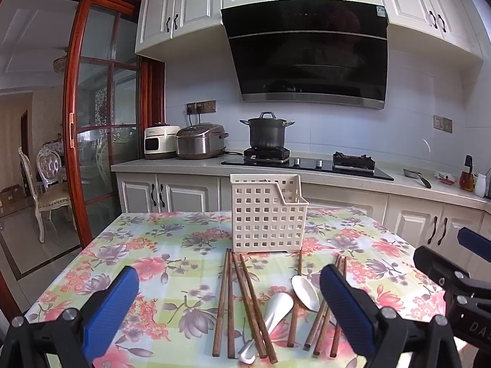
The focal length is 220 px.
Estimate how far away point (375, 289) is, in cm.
29.6
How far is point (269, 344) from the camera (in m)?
0.213
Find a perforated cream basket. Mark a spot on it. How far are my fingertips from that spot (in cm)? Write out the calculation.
Where the fingertips would meet: at (228, 263), depth ≈ 13.1 cm
Perforated cream basket: at (268, 214), depth ≈ 40.4 cm
Forward = object depth - fingertip depth = 40.4 - 13.1 = 27.3 cm
Right of the fingertips ≈ 7.3 cm
Down from the fingertips ≈ -2.1 cm
Straight-line distance = √(forward² + right² + down²) = √(27.3² + 7.3² + (-2.1)²) = 28.3 cm
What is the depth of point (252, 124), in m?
1.084
